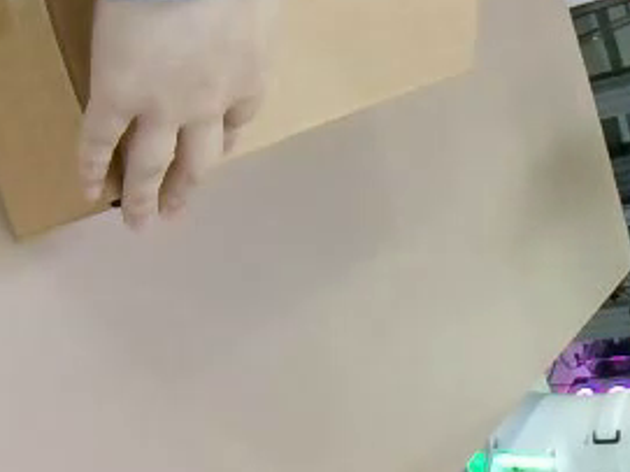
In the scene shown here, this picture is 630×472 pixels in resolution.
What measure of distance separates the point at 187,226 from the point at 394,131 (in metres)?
0.250

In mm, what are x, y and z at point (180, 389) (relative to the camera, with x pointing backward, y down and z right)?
(-520, 94, -86)

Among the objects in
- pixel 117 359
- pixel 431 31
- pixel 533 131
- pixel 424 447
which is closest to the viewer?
pixel 117 359

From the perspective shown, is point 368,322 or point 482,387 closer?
point 368,322

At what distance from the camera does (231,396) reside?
54.8cm

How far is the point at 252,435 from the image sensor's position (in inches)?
21.84

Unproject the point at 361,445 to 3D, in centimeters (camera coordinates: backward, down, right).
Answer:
(-63.4, 16.0, 3.4)

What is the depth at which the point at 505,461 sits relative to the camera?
96.8cm

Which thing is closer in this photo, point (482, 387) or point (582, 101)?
point (482, 387)

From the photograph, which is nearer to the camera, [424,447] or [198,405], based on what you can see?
[198,405]

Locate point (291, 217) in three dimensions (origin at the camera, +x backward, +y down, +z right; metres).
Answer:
(-0.620, -0.014, -0.017)

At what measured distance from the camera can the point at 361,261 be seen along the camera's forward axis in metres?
0.669

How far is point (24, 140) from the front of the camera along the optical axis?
417mm

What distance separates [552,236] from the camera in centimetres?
91.5

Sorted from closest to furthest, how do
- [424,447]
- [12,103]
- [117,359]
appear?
[12,103]
[117,359]
[424,447]

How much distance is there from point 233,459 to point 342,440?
11.0 centimetres

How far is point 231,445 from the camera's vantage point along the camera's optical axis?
0.541 meters

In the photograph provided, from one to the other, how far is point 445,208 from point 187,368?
33.2 centimetres

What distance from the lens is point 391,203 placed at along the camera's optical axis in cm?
71.1

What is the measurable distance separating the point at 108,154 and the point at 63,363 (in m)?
0.153

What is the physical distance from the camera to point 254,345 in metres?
0.571

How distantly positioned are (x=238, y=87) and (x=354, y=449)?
0.363m

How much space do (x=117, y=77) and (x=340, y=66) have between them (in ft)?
0.687
